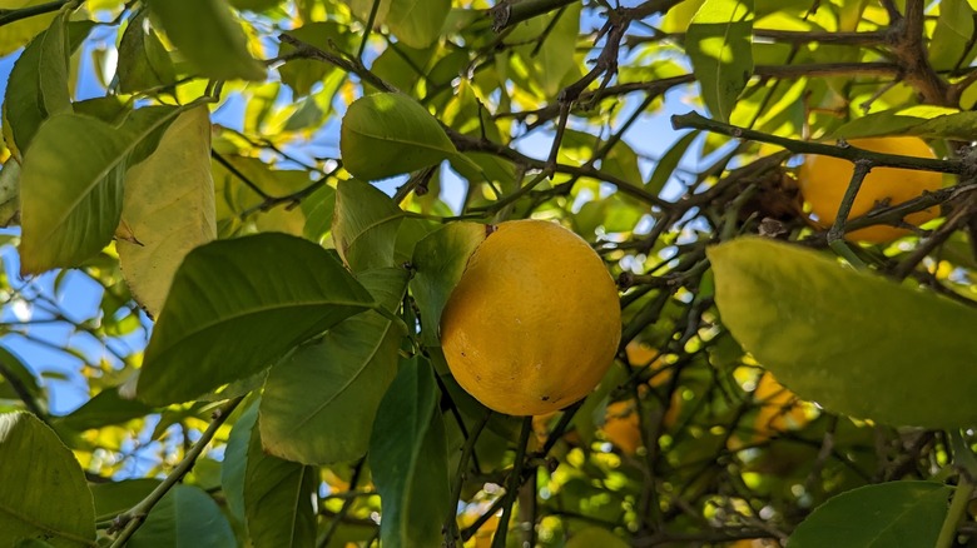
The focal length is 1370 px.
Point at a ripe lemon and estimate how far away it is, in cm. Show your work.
Location: (531, 320)
Edge pixels: (509, 413), (554, 223)
Size in pixels = sqrt((554 - 509)**2 + (413 - 223)**2) = 195 px
Actual size ~ 7.2 cm
Depth = focal length * actual size / size in pixels = 1370 * 7.2 / 195 = 50.6 cm
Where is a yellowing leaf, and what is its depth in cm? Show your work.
Location: (167, 209)
Edge pixels: (142, 304), (197, 106)
Size in pixels = sqrt((197 - 142)**2 + (304 - 106)**2) = 205 px
Actual size ~ 7.5 cm
Depth = focal length * actual size / size in pixels = 1370 * 7.5 / 205 = 50.1 cm
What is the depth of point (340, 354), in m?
0.49
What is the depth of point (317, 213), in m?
0.65
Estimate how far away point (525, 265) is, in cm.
50.5
